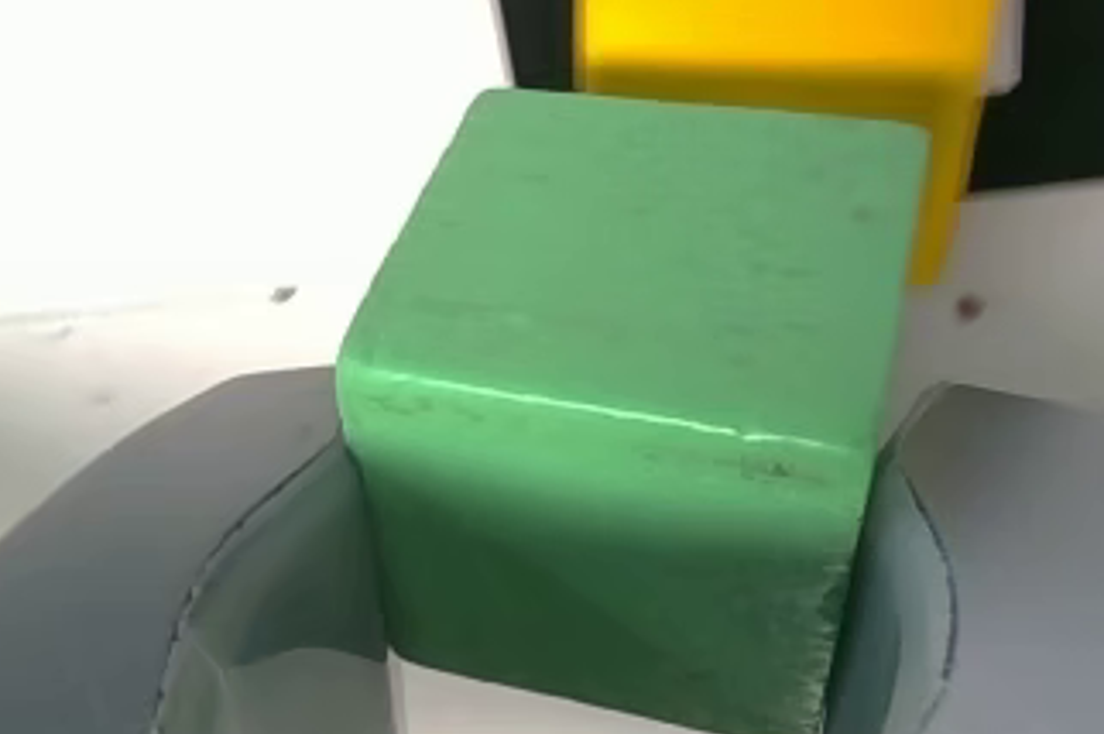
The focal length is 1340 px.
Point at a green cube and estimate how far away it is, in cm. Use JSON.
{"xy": [615, 358], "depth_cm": 9.8}
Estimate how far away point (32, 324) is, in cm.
28.5
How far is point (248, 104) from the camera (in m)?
0.242
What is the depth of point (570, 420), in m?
0.096
